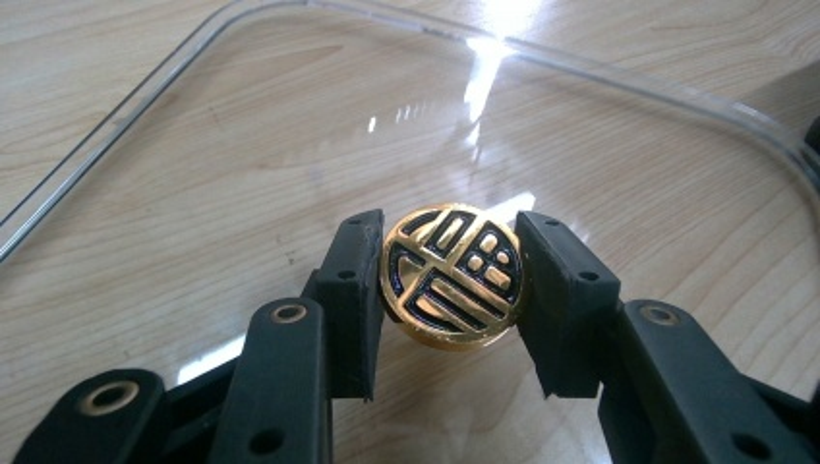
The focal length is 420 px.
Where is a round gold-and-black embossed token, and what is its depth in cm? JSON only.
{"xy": [455, 281], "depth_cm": 9.0}
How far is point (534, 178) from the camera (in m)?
0.155
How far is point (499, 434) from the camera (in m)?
0.109
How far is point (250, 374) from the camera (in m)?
0.057
